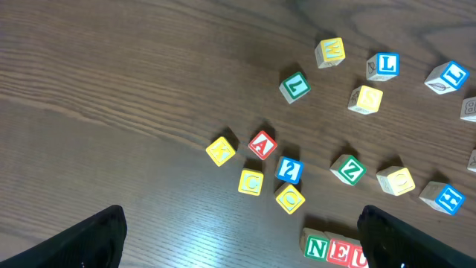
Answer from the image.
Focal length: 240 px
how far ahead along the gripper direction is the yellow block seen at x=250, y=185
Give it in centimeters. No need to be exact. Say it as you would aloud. nineteen centimetres
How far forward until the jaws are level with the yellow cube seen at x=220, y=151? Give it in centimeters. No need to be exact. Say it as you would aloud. twenty-one centimetres
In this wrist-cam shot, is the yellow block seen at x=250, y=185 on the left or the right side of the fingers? right
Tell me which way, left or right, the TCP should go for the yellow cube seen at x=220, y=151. left
